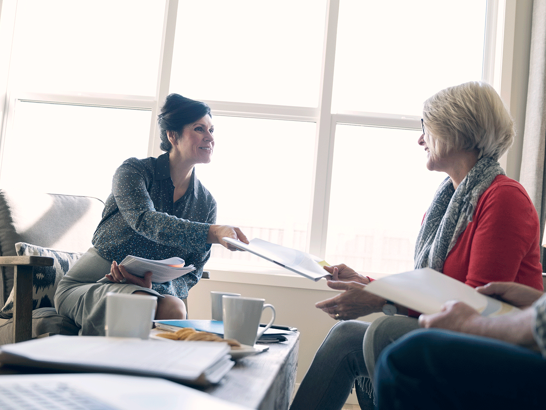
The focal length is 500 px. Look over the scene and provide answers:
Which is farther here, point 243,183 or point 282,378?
point 243,183

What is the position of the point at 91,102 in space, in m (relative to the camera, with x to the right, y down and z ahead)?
(-1.12, -0.64, 3.19)

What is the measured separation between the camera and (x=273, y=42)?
3.18 m

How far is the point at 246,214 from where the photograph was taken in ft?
10.1

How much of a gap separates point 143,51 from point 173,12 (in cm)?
32

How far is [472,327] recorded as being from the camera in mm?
673

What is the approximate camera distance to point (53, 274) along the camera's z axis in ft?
6.71

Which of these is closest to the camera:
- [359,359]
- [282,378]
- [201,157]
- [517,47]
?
[282,378]

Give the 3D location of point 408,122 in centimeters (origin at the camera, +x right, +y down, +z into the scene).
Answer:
(83, -51, 299)

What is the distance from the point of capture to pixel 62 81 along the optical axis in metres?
3.30

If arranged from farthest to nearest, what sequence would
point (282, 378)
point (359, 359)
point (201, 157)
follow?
point (201, 157), point (359, 359), point (282, 378)

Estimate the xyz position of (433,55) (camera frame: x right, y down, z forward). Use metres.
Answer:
(1.01, -0.94, 3.07)

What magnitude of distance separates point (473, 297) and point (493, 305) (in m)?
0.04

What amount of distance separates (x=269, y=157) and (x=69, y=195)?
1157 millimetres

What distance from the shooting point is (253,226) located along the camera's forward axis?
307 cm

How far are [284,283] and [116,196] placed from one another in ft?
3.65

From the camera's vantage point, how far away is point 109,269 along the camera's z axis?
1992 millimetres

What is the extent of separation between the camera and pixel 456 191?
146 cm

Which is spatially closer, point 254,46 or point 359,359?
point 359,359

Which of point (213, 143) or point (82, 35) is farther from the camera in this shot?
point (82, 35)

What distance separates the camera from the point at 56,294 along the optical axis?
1.88 meters

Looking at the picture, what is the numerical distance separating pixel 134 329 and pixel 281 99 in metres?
2.41

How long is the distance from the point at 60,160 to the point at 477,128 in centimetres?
263
